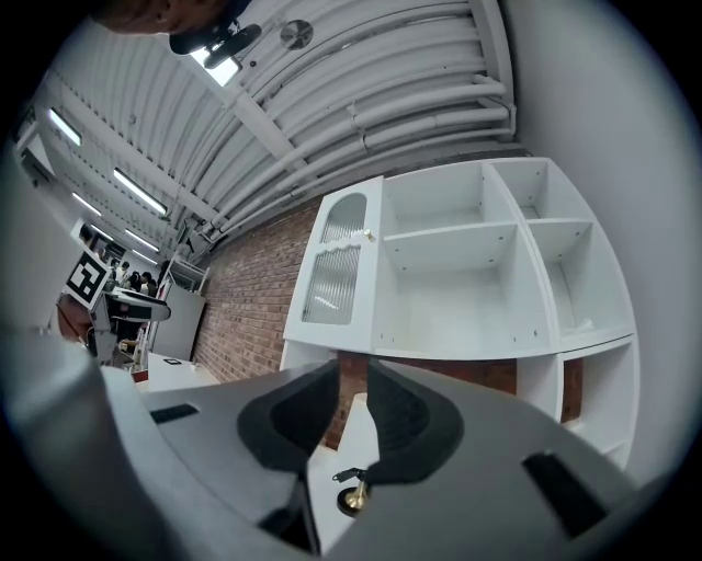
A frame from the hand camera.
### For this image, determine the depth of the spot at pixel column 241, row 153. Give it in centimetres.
roughly 141.4 centimetres

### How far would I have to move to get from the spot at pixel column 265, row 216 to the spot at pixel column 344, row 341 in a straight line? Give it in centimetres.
roughly 203.4 centimetres

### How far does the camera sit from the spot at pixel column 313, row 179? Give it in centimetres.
roughly 135.5 centimetres

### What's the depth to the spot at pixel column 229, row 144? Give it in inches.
roughly 50.7 inches

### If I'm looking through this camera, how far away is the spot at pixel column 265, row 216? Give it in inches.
roughly 72.8 inches

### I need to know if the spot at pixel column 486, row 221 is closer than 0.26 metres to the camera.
no

